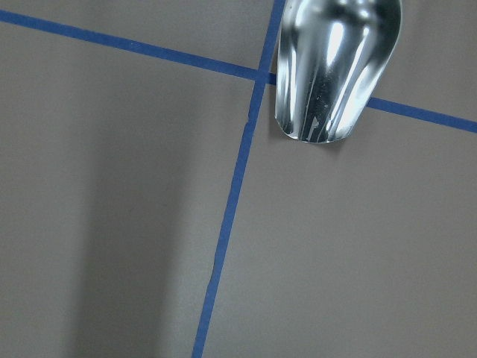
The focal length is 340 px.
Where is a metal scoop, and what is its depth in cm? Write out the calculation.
Location: (315, 112)
Edge pixels: (278, 67), (381, 72)
Size in the image = √((381 − 278)² + (72 − 67)²) = 103 px
Physical size ≈ 8.9 cm
Distance = focal length × physical size ÷ size in the image = 340 × 8.9 ÷ 103 = 29.4 cm
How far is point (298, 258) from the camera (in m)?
0.335
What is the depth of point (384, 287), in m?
0.339
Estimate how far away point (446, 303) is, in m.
0.342
